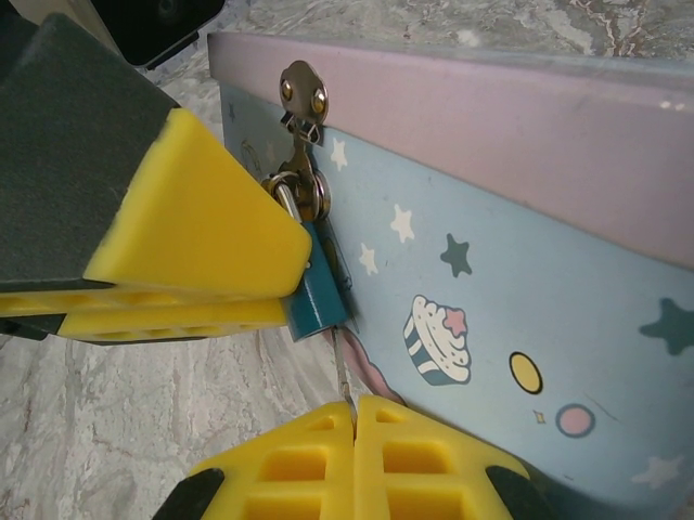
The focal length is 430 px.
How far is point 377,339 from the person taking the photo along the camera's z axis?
0.09 metres

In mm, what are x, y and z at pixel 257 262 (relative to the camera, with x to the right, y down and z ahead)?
(-18, 1, 81)

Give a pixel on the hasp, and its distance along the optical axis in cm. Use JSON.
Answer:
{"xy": [301, 98], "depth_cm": 9.2}

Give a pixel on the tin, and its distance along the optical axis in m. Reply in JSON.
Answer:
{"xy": [521, 272], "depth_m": 0.059}

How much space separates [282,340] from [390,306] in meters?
0.15

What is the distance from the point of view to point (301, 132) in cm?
9.7

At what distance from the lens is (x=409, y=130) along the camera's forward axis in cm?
6.8

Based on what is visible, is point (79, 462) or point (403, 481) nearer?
point (403, 481)

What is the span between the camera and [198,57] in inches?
22.63

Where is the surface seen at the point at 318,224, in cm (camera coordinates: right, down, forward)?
(-0.8, -0.8, 10.4)

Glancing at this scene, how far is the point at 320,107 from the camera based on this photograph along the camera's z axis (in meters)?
0.09

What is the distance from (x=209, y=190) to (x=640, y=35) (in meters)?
0.28

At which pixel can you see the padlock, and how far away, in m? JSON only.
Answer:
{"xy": [317, 302], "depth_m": 0.095}

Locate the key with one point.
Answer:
[344, 372]

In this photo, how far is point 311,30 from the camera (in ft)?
1.51

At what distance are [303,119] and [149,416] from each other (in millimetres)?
212

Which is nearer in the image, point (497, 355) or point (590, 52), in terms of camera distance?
point (497, 355)

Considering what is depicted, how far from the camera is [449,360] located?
76 millimetres

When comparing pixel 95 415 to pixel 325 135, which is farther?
pixel 95 415

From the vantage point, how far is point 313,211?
10.0 centimetres

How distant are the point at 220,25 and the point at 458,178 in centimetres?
70.1
